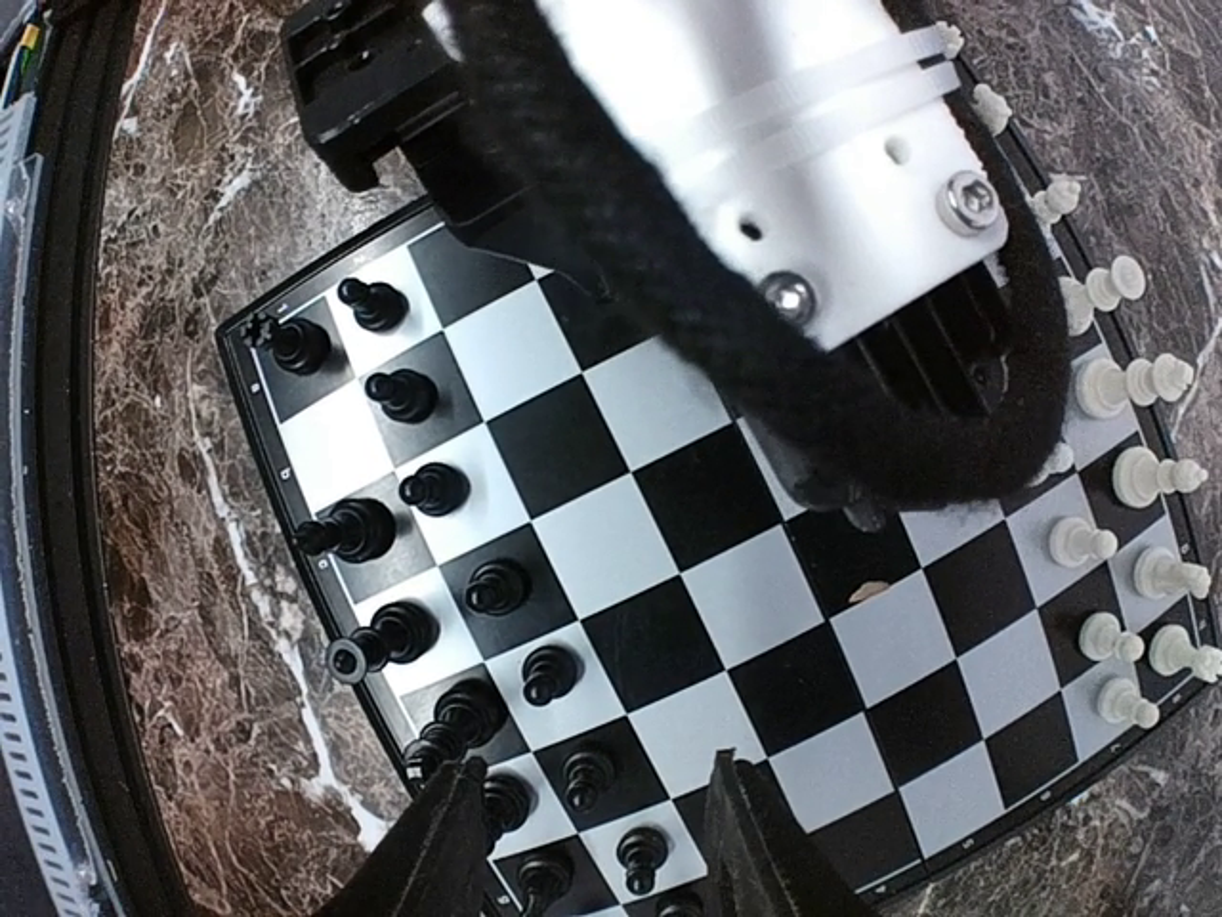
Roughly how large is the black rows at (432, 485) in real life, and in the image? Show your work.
Physical size: about 1.5 cm
Edge pixels: (423, 466), (446, 513)
Apparent size = sqrt((446 - 423)^2 + (513 - 466)^2) = 52 px
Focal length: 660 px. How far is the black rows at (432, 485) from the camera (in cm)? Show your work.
Depth = focal length * physical size / apparent size = 660 * 1.5 / 52 = 19.0 cm
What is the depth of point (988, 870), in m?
0.181
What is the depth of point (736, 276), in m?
0.063
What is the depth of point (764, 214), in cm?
6.3
